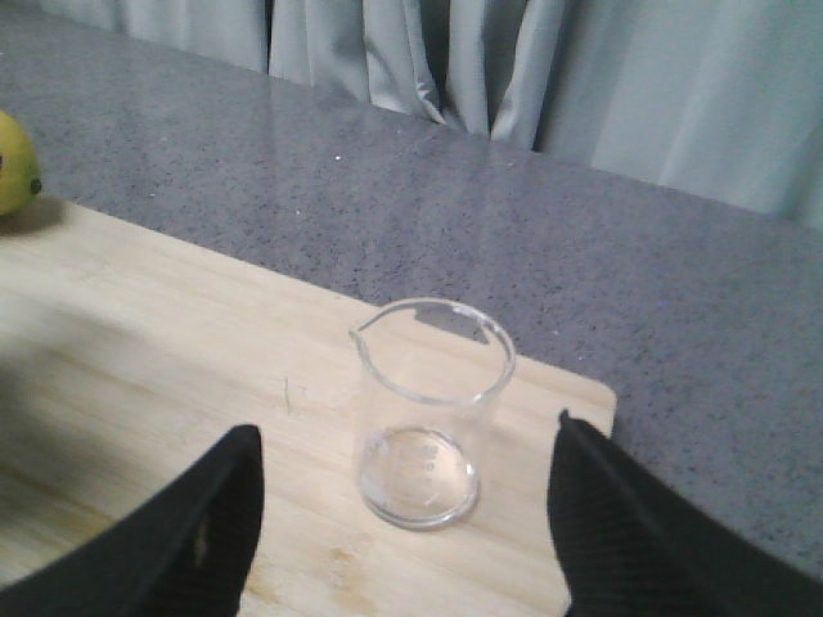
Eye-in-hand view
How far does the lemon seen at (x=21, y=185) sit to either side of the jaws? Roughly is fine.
Left: 19 cm.
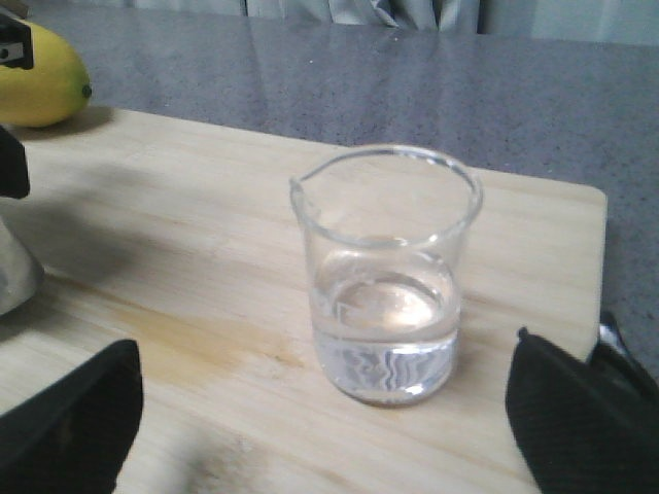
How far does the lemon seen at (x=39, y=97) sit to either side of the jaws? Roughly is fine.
Left: 17 cm.
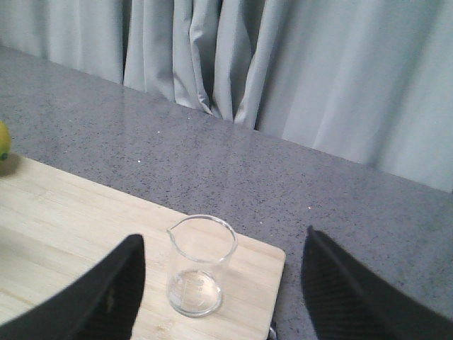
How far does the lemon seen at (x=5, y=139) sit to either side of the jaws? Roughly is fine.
Left: 22 cm.
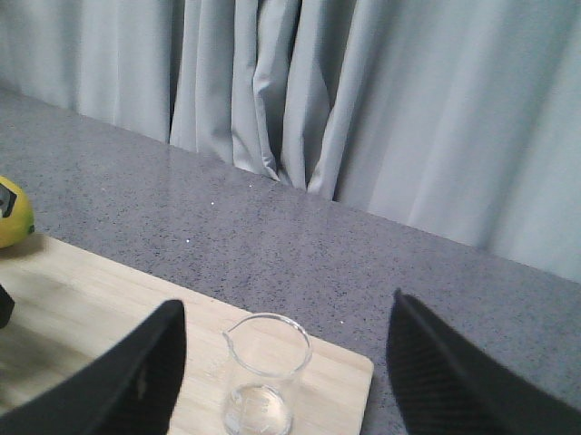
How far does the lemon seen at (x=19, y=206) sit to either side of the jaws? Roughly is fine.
Left: 21 cm.
